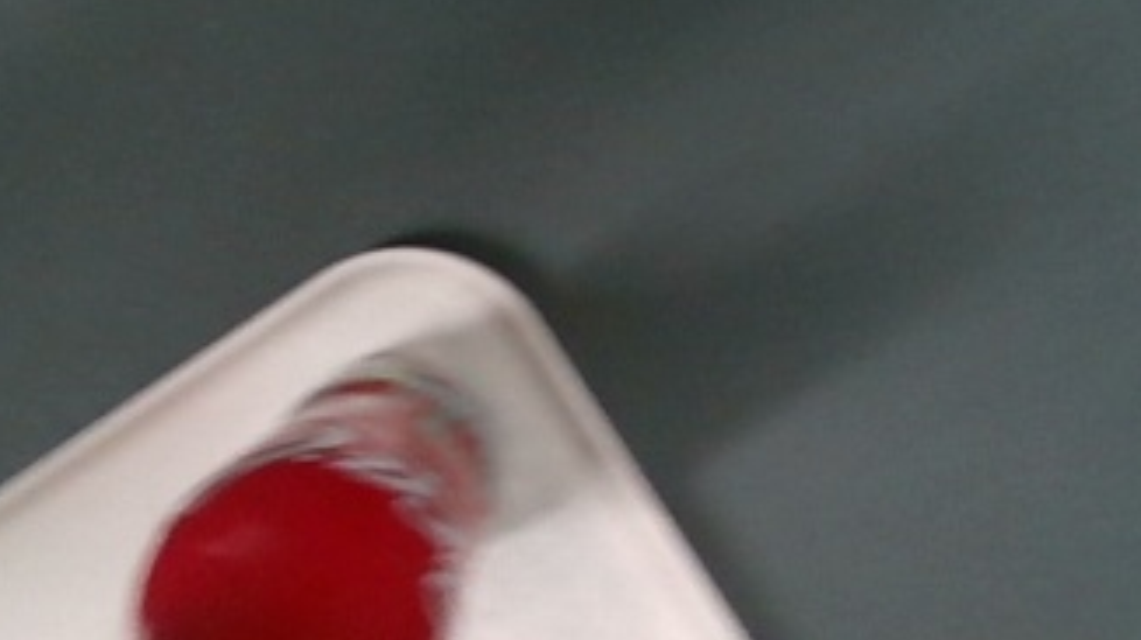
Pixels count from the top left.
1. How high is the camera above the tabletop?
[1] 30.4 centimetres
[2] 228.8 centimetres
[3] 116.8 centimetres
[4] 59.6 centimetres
1
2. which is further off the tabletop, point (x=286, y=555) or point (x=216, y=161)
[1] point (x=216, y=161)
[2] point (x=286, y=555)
2
